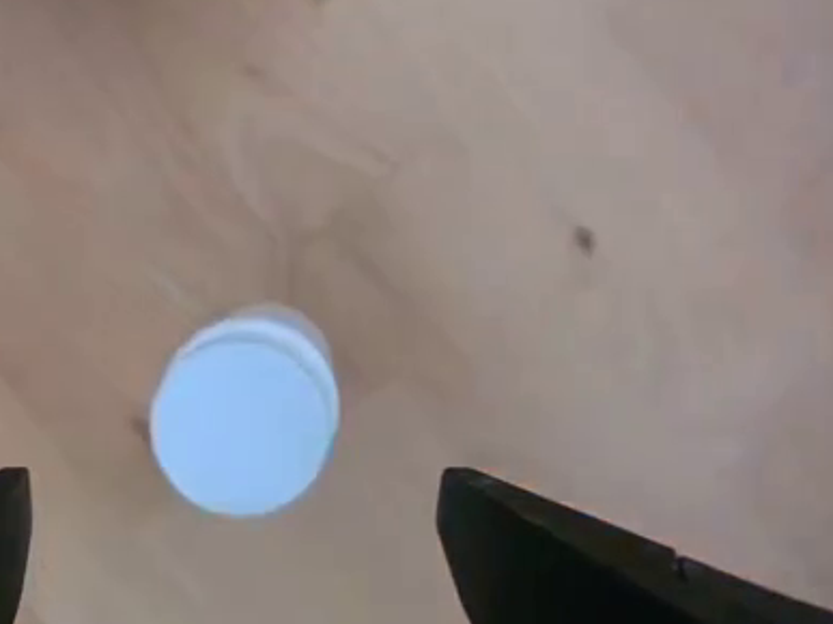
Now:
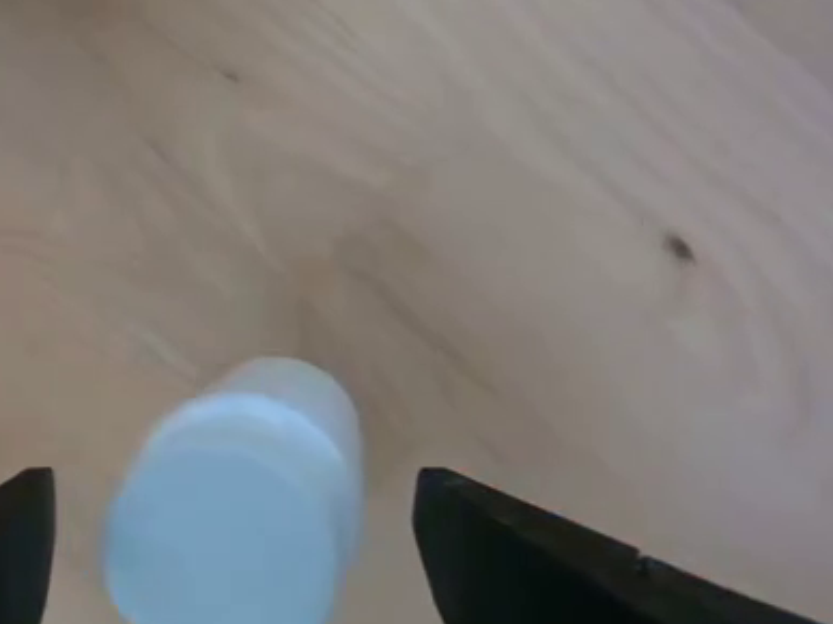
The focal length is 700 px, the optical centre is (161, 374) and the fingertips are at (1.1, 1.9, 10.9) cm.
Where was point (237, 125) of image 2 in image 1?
[254, 114]
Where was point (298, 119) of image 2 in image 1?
[304, 113]
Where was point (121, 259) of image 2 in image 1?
[144, 215]
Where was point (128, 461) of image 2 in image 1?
[142, 385]
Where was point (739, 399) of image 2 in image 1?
[622, 361]
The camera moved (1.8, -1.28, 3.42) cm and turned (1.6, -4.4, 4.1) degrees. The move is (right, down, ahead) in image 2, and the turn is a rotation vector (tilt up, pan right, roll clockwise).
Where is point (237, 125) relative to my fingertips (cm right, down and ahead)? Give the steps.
Match in image 1: (254, 114)
Lens distortion: small
Without the rotation = (254, 114) rotated by (-1.6, 4.4, -4.1) degrees = (290, 125)
Shift in x = 290 − 237 = 53 px
Pixels from centre = 290 − 161 = 129 px
Depth = (focal length × move right − pixels from centre × move ahead) ÷ shift = (700 × 1.8 − 129 × 3.42) ÷ 53 = (1260 − 441.18) ÷ 53 = 818.82 ÷ 53 = 15.4 cm
Right of the camera = (x − centre x) × depth ÷ focal length = (237 − 161) × 15.4 ÷ 700 = 1.7 cm
Down from the camera = (y − centre y) × depth ÷ focal length = (125 − 374) × 15.4 ÷ 700 = -5.5 cm
From the fingertips = (right, down, depth) − fingertips = (1.7, -5.5, 15.4) − (1.1, 1.9, 10.9) = (0.6, -7.4, 4.5) cm
Between the fingers? no
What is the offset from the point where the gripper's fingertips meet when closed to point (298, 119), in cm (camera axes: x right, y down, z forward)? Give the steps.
Match in image 1: (304, 113)
Lens distortion: small
Without the rotation = (304, 113) rotated by (-1.6, 4.4, -4.1) degrees = (341, 119)
Shift in x = 341 − 298 = 43 px
Pixels from centre = 341 − 161 = 180 px
Depth = (focal length × move right − pixels from centre × move ahead) ÷ shift = (700 × 1.8 − 180 × 3.42) ÷ 43 = (1260 − 615.6) ÷ 43 = 644.4 ÷ 43 = 15.0 cm
Right of the camera = (x − centre x) × depth ÷ focal length = (298 − 161) × 15.0 ÷ 700 = 2.9 cm
Down from the camera = (y − centre y) × depth ÷ focal length = (119 − 374) × 15.0 ÷ 700 = -5.5 cm
From the fingertips = (right, down, depth) − fingertips = (2.9, -5.5, 15.0) − (1.1, 1.9, 10.9) = (1.8, -7.4, 4.1) cm
Between the fingers? no
